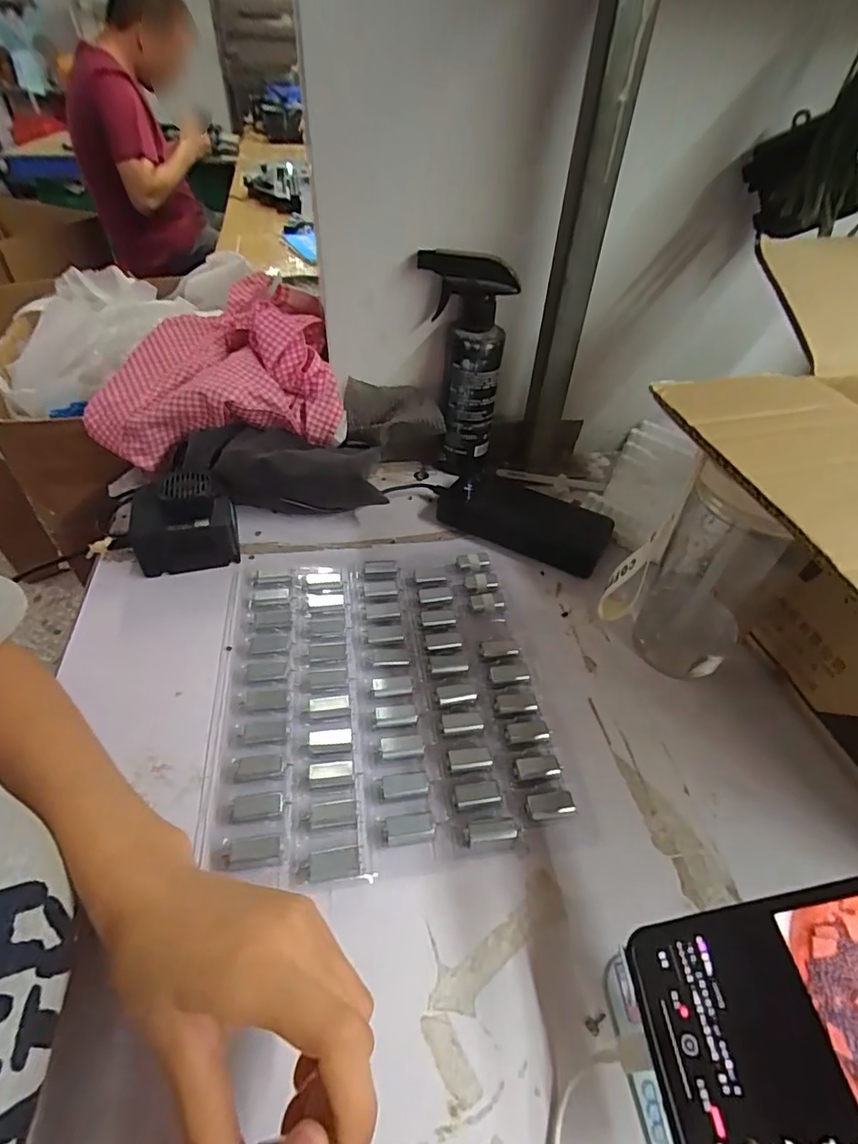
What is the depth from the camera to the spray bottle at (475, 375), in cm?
53.0
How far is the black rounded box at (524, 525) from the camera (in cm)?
51.1
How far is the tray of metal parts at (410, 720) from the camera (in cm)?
37.4
